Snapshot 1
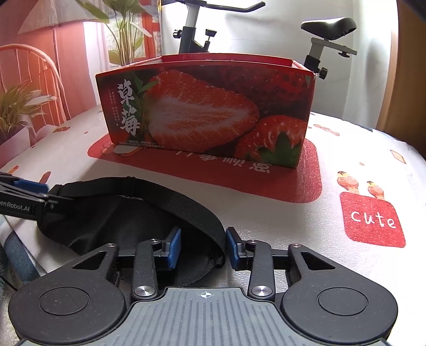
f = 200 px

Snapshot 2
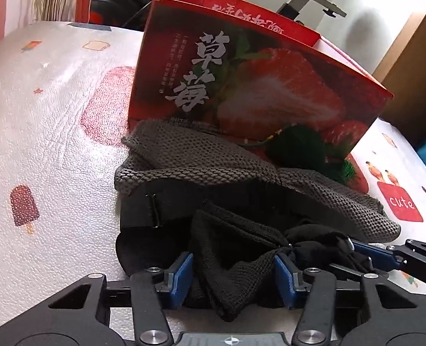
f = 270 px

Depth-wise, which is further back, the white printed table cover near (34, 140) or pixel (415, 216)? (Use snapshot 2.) Pixel (415, 216)
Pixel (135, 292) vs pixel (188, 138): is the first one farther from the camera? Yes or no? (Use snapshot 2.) No
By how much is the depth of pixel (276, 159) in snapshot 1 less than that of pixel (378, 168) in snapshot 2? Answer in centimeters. 15.2 cm
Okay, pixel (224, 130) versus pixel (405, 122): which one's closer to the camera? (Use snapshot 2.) Pixel (224, 130)
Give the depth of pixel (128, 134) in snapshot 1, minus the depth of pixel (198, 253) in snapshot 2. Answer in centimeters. 15.1 cm
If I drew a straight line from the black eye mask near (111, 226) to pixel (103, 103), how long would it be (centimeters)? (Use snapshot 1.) 21.0 cm
